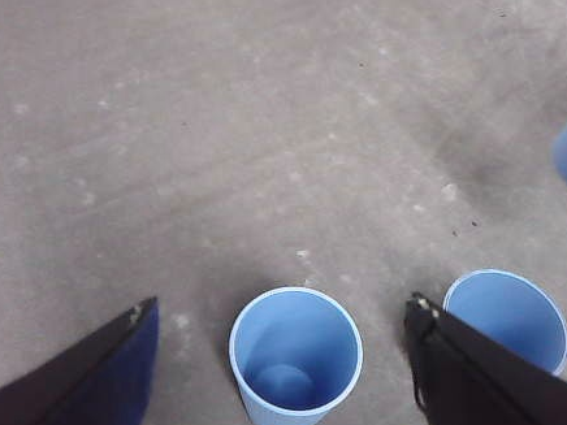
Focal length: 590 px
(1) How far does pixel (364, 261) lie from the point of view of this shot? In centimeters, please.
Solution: Approximately 54.2 centimeters.
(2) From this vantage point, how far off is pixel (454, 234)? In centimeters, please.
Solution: Pixel (454, 234) sits about 56.7 centimeters away.
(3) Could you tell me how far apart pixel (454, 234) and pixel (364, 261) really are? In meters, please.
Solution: ~0.096 meters
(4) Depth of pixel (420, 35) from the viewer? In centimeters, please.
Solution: Somewhere near 73.9 centimeters.
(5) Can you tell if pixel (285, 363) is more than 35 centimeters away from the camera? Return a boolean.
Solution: true
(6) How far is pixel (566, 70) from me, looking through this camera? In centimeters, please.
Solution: About 72.2 centimeters.
